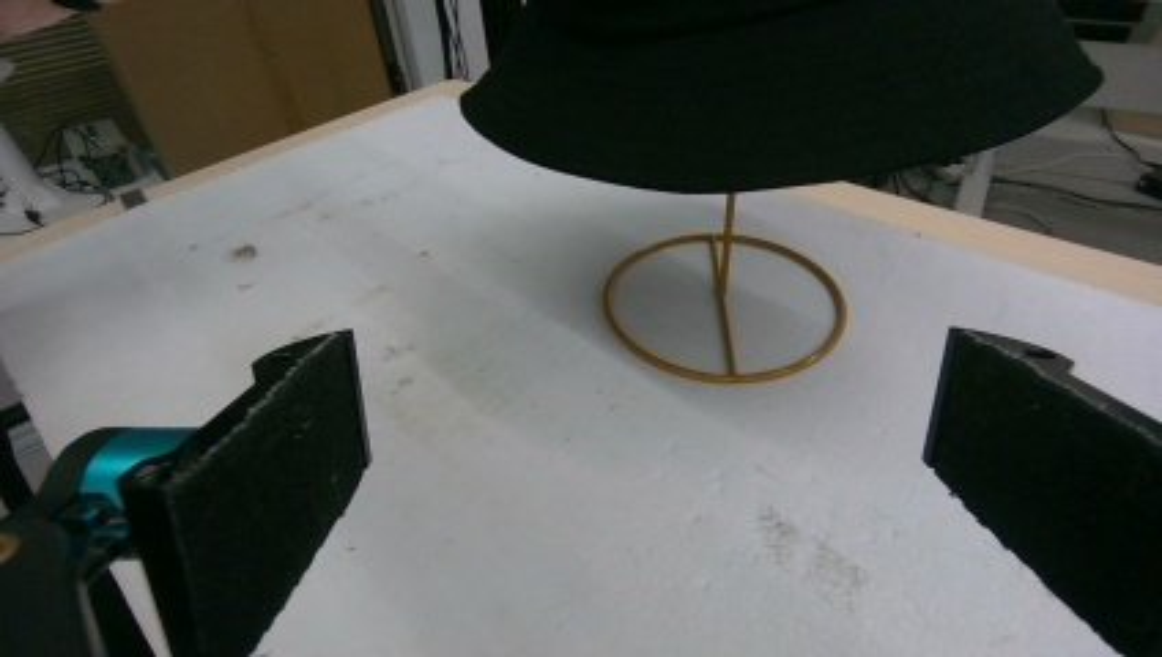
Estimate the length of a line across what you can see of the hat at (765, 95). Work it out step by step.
True size ≈ 26.3 cm
Endpoints: (464, 95), (1089, 95)
Size in pixels = 1089 − 464 = 625 px
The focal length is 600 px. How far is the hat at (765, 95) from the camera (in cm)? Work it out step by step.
Depth = focal length × true size / size in pixels = 600 × 26.3 / 625 = 25.2 cm
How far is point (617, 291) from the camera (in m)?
0.419
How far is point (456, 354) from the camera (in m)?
0.380
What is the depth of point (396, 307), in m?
0.422
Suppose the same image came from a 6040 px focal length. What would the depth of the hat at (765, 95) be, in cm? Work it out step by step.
Depth = focal length × true size / size in pixels = 6040 × 26.3 / 625 = 254.2 cm
